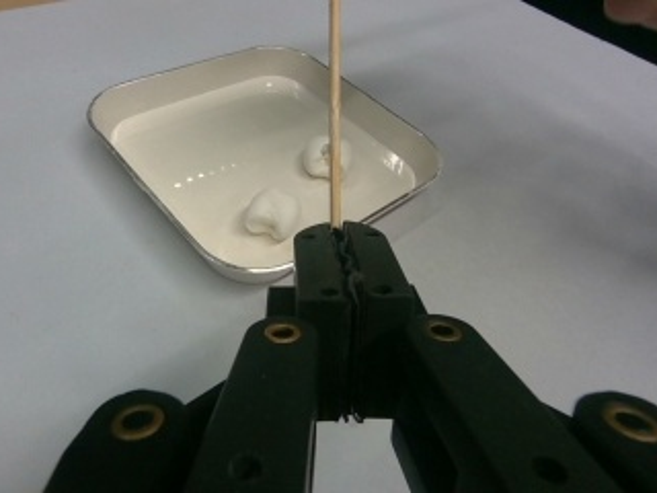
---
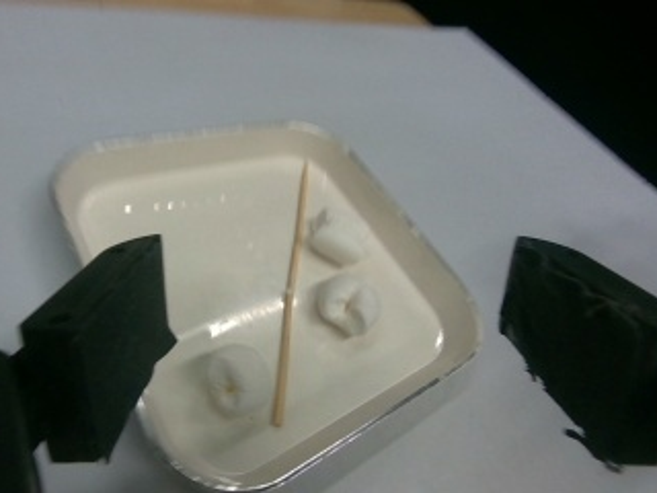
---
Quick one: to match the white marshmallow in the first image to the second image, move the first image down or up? Down
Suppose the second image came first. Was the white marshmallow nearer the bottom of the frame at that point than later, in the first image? Yes
